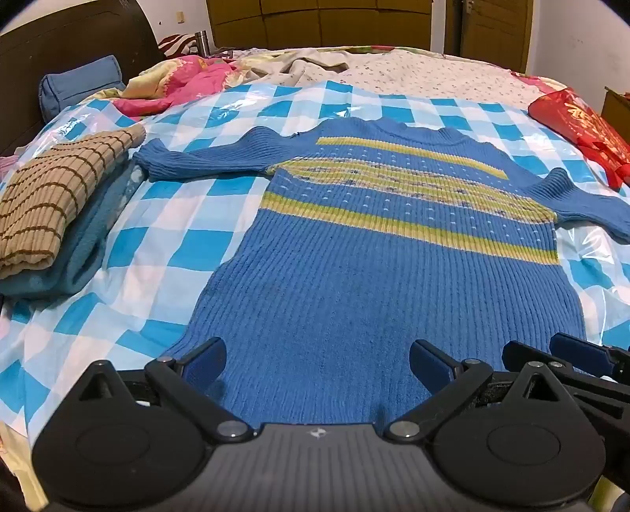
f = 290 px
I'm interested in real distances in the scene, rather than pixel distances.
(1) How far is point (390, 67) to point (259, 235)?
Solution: 25.6 in
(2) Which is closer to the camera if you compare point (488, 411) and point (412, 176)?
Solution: point (488, 411)
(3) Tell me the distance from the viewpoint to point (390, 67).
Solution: 24.1 in
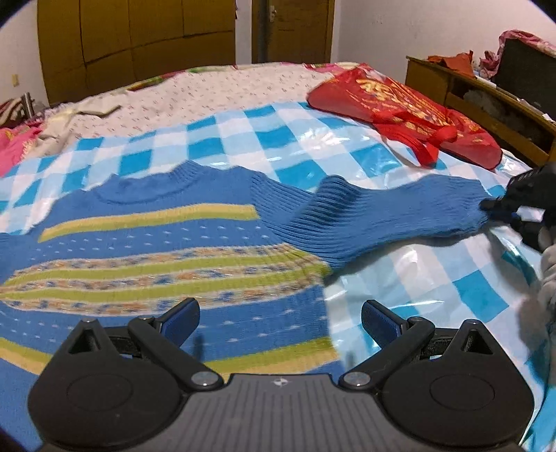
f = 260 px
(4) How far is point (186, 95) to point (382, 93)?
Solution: 19.9 in
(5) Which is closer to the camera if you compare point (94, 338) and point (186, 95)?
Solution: point (94, 338)
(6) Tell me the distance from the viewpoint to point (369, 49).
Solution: 74.2 in
